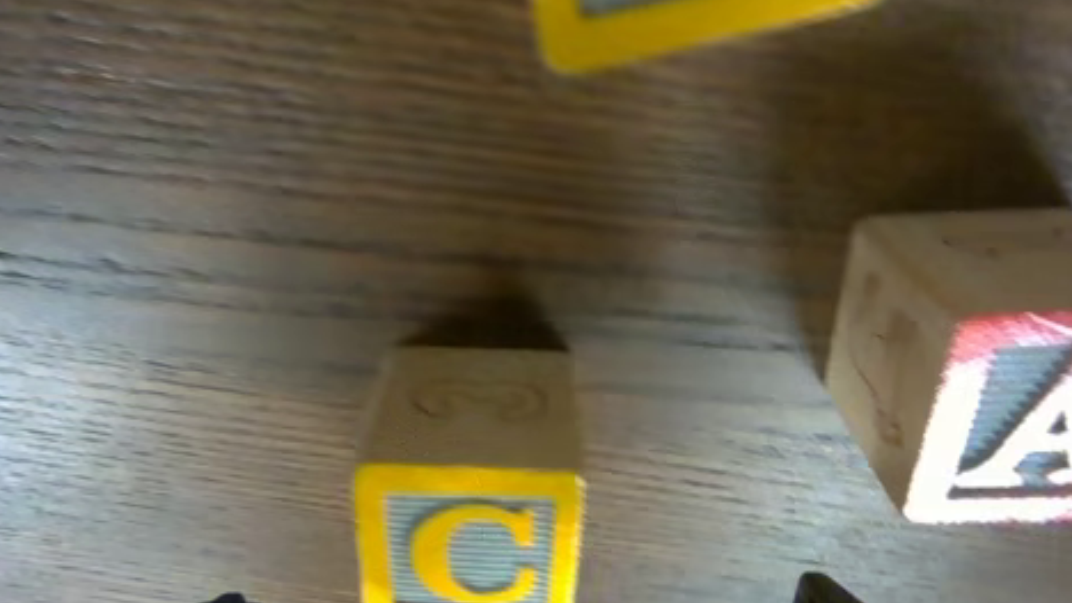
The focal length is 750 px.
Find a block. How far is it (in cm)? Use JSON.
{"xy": [1029, 363], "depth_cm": 8.0}
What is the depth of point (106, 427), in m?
0.129
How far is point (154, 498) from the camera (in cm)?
13.7
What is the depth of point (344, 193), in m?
0.105
